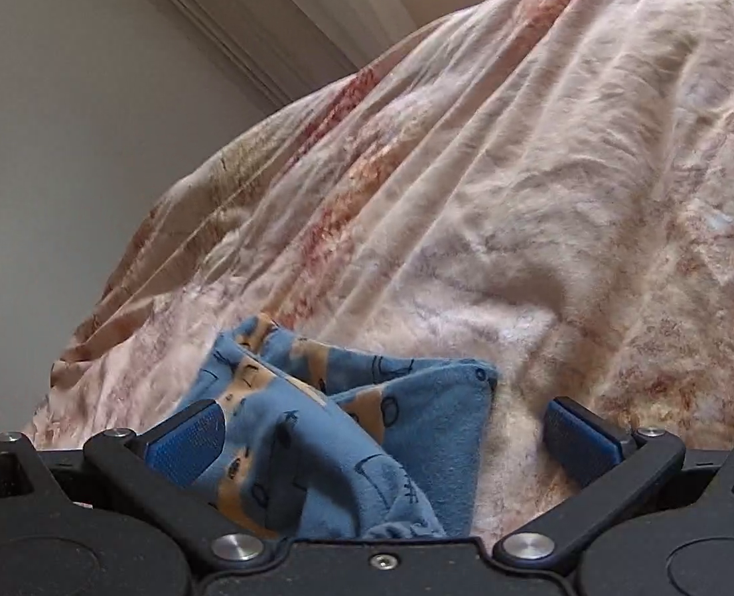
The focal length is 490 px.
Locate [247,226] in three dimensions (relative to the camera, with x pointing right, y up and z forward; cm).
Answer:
(-12.2, 7.3, 49.6)

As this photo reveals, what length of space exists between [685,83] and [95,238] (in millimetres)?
2170

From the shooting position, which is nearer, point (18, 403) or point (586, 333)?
point (586, 333)

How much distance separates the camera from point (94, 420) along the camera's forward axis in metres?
0.52

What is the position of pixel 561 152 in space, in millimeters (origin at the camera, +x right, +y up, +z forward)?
(82, 62, 194)

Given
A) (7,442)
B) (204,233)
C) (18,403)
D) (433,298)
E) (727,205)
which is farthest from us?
(18,403)

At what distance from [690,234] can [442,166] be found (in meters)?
0.16

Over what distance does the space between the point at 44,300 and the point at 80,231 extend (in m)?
0.33

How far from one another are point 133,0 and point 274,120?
2.10 m

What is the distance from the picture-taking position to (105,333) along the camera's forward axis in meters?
0.79

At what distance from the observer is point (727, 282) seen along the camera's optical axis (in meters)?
0.11

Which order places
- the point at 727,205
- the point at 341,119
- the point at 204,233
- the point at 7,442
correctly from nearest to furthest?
the point at 7,442 < the point at 727,205 < the point at 341,119 < the point at 204,233

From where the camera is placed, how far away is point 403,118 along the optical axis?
345 mm

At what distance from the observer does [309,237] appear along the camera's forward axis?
350 millimetres

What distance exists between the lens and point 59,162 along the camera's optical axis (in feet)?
5.88

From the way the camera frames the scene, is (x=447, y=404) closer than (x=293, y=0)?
Yes

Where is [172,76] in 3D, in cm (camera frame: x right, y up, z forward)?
(-94.2, 105.2, 208.4)

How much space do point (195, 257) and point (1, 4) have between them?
7.295ft

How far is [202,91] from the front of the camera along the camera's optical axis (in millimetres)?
2175

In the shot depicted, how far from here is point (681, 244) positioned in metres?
0.13

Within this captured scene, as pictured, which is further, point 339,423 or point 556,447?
point 339,423

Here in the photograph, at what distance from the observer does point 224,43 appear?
2.04m

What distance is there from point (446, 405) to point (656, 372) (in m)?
0.06
